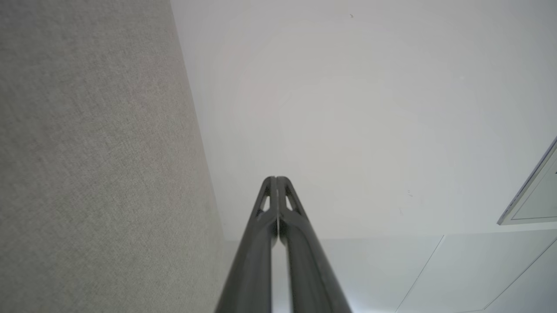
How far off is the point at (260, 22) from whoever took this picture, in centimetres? ~48.4 centimetres
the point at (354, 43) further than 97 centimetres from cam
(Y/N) N
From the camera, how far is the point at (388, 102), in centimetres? ~56.9 centimetres
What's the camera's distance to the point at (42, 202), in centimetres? ~12.9 centimetres
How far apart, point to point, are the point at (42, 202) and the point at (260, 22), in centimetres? ~49.0 centimetres
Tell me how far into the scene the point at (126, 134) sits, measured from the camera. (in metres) ~0.205 metres
